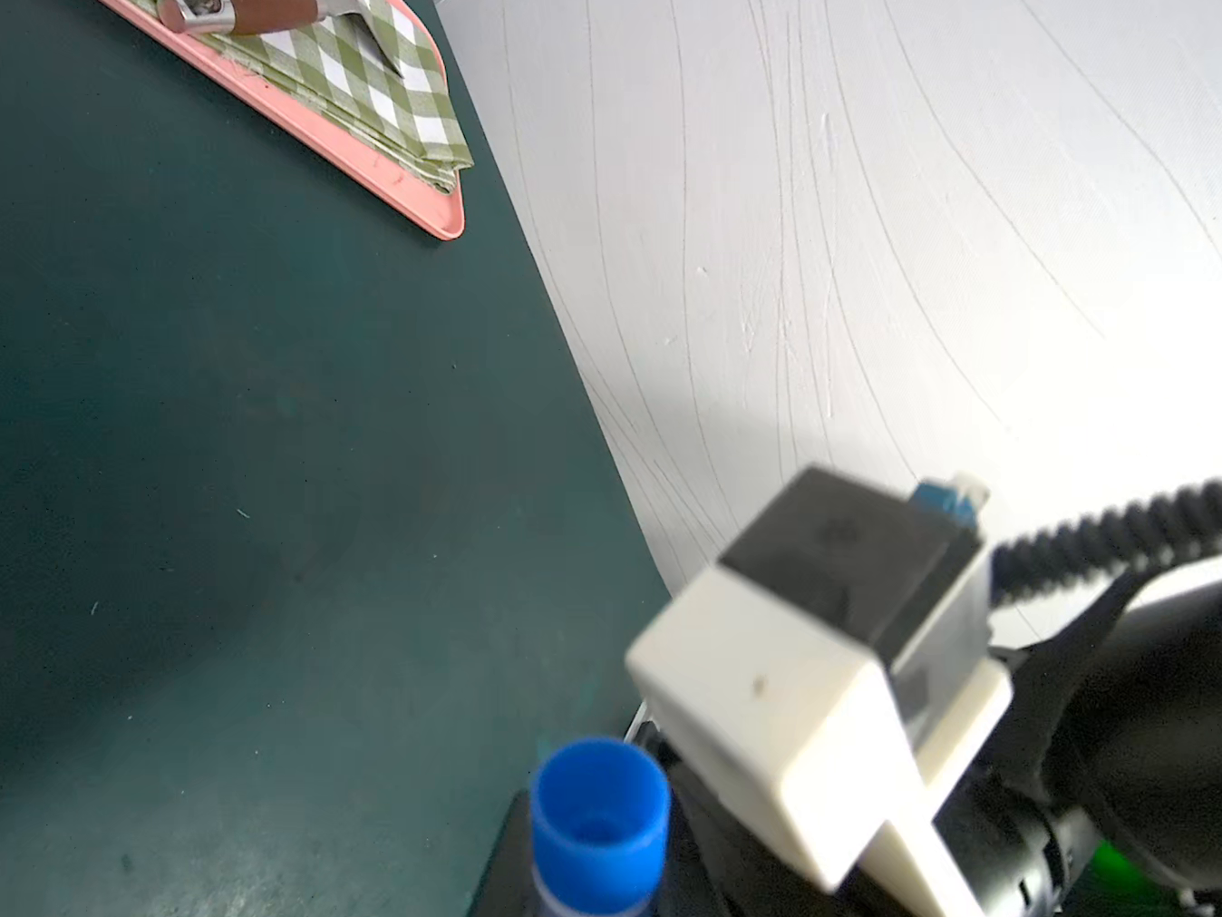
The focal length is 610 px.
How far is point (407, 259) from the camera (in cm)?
46.2
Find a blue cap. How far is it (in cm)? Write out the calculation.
Pixel: (597, 795)
Endpoints: (532, 827), (666, 827)
Size in the image = 666 - 532 = 134 px
True size: about 1.4 cm
Depth = focal length * true size / size in the image = 610 * 1.4 / 134 = 6.4 cm
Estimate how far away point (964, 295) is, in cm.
54.9
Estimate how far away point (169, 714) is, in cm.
24.5
